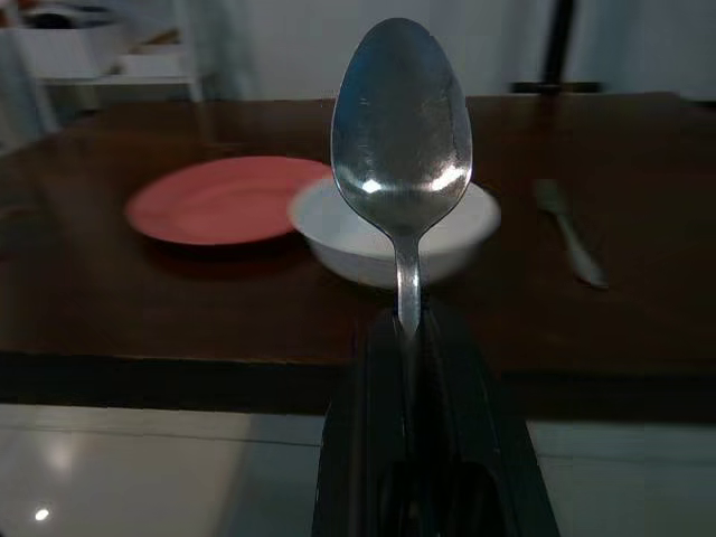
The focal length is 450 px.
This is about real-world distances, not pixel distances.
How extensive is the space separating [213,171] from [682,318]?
45.6cm

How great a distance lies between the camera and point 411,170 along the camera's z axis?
12.6 centimetres

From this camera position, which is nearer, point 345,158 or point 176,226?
point 345,158

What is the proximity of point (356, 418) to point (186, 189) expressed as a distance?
0.467 m

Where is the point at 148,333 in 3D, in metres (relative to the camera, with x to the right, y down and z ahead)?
(-0.145, 0.046, 0.311)

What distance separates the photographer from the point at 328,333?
301 millimetres

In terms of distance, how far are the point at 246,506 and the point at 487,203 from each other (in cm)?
77.6

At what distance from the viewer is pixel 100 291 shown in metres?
0.352

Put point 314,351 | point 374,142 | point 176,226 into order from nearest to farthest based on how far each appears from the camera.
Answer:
point 374,142, point 314,351, point 176,226

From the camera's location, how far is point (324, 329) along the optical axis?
306mm

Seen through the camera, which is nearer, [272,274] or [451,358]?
[451,358]

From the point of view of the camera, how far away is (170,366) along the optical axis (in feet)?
0.972

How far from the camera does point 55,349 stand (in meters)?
0.303

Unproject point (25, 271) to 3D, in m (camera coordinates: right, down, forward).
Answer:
(-0.280, 0.004, 0.381)

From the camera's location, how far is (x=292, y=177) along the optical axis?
1.652 feet

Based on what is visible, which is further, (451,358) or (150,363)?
(150,363)

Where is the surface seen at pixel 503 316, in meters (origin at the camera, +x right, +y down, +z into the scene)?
(0.096, 0.034, 0.311)

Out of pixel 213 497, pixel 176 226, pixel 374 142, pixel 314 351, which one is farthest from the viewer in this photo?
pixel 213 497

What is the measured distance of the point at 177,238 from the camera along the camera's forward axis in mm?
389

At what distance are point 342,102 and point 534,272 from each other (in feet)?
0.870

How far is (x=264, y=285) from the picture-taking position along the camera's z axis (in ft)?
1.141

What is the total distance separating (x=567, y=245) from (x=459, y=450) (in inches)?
14.01
